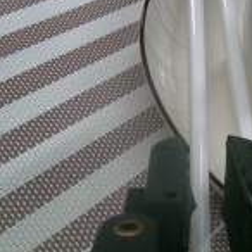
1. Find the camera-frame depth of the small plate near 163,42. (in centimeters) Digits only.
16.3
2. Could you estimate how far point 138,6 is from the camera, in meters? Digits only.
0.206
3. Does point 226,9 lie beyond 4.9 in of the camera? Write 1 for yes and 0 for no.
1
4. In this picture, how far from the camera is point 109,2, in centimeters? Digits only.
20.3
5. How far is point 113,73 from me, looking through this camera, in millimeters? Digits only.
179
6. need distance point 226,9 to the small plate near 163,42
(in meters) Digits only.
0.034
